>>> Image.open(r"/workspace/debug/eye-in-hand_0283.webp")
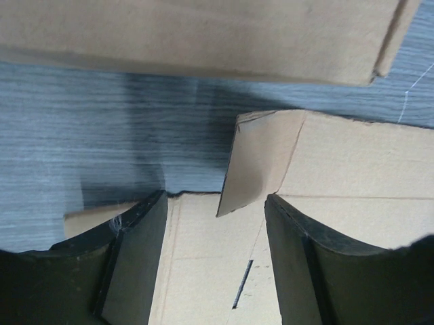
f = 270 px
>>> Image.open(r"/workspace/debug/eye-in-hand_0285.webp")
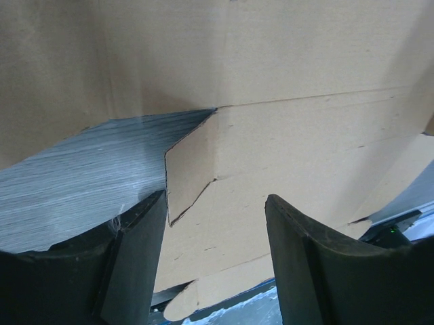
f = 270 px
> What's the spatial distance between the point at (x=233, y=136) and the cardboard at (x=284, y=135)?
4.7 cm
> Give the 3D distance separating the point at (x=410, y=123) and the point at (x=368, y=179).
7.9 cm
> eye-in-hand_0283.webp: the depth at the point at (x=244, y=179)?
15.3 cm
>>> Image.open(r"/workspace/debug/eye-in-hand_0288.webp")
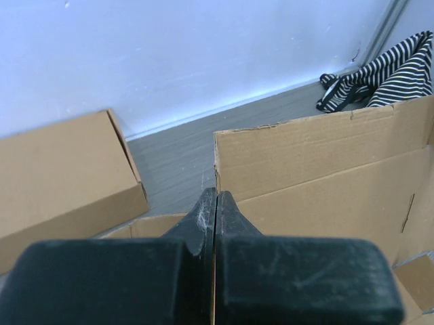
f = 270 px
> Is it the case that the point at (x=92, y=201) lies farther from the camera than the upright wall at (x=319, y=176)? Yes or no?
yes
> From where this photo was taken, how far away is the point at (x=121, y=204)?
37.2 cm
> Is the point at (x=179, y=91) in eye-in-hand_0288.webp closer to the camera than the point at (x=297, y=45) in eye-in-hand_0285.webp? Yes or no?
no
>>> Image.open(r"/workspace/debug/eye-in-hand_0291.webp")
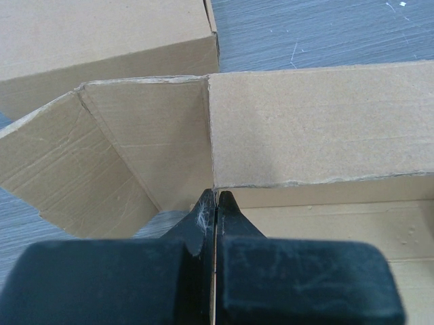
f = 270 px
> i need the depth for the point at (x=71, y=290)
3.1 cm
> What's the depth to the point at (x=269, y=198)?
27.2 cm
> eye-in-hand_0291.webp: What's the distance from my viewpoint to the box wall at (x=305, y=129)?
11.1 cm
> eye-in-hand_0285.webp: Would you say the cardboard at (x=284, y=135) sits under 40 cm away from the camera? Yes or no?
yes
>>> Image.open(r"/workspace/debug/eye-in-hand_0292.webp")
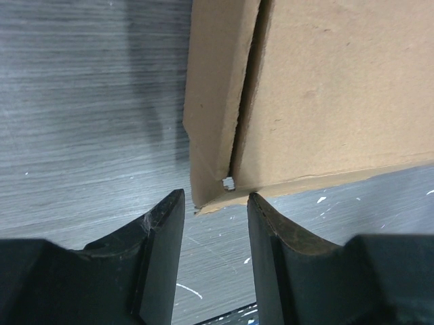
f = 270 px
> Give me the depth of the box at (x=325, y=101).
12.1 cm
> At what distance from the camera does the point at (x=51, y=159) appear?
14.9 cm
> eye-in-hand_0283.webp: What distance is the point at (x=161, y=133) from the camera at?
13.8 cm
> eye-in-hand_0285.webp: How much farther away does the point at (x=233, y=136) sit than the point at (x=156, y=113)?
3.4 cm
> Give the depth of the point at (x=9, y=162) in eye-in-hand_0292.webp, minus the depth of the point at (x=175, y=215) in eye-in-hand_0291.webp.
-13.9 cm
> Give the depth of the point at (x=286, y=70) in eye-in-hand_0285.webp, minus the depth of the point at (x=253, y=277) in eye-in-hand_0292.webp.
-15.9 cm
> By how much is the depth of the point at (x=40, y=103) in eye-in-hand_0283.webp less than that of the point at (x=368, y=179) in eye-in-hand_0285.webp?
20.7 cm
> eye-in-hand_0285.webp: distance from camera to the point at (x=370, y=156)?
28.5 cm
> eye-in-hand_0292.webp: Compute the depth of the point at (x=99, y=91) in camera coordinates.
13.8 cm
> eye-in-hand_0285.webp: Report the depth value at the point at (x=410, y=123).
28.4 cm
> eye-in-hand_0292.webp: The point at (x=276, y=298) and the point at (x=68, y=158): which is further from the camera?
the point at (x=68, y=158)
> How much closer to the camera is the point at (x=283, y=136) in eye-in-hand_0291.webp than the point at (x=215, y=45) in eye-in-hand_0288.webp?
37.6 cm
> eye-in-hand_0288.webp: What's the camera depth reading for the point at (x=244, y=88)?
59.2 cm
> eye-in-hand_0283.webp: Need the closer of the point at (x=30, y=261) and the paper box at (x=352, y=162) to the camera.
the point at (x=30, y=261)
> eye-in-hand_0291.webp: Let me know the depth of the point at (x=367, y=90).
12.0 cm
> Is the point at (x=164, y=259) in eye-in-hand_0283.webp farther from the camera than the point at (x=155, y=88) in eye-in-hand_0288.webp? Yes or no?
no
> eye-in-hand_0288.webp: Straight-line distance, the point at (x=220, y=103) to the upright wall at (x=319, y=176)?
38.9 cm
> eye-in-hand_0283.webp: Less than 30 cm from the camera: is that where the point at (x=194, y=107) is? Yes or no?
yes
